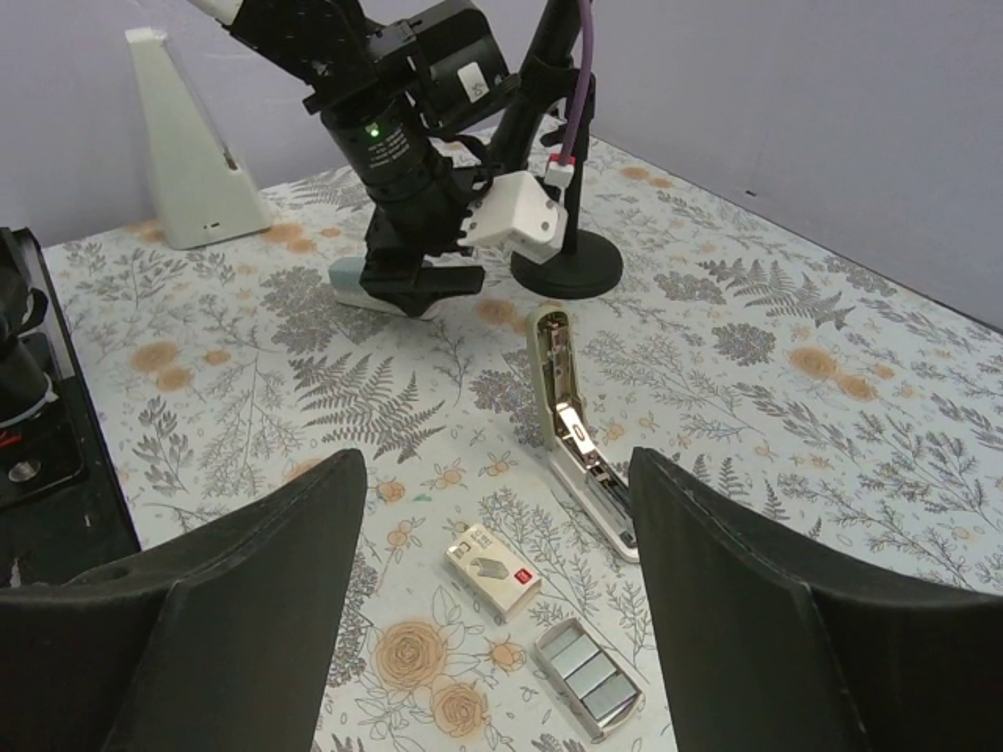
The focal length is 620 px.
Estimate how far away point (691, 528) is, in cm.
10.1
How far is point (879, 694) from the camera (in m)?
0.056
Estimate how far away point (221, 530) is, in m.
0.093
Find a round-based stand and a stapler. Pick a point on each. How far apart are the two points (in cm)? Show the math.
Round-based stand: pixel (580, 274), depth ~ 60.2 cm
Stapler: pixel (580, 466), depth ~ 41.5 cm
Offset across the image ~ 16.3 cm
Depth offset = 60.2 - 41.5 = 18.7 cm
Distance = sqrt(offset across the image**2 + depth offset**2) = sqrt(16.3**2 + 18.7**2) = 24.8 cm
